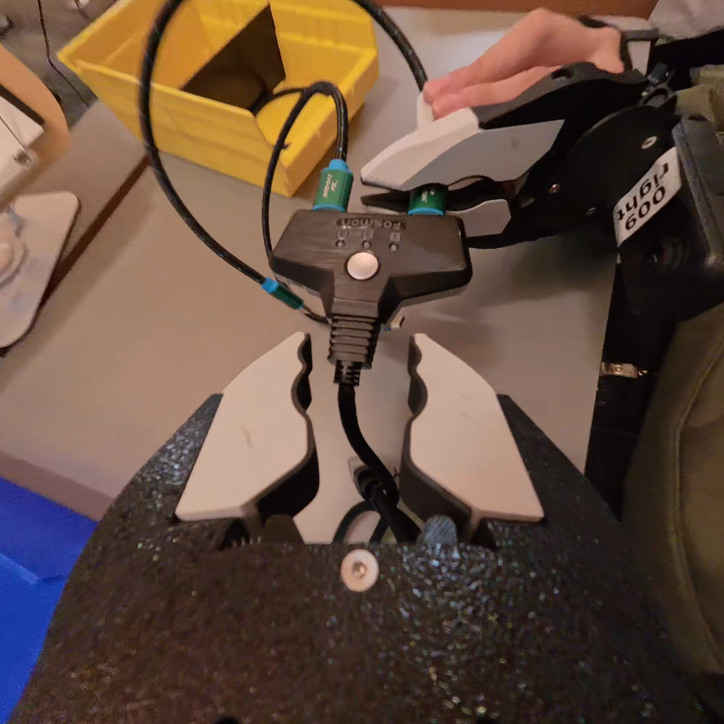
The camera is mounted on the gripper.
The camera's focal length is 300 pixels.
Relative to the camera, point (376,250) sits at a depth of 6 in.
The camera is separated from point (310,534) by 10 in.
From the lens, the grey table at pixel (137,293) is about 14 in away.
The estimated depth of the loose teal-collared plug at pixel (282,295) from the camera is 9 in.
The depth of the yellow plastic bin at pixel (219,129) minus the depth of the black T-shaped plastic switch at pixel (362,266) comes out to 7 in.
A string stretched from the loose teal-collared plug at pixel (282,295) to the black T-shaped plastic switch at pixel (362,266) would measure 4 in.
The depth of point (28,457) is 12 in.
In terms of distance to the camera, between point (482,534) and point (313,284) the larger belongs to point (313,284).
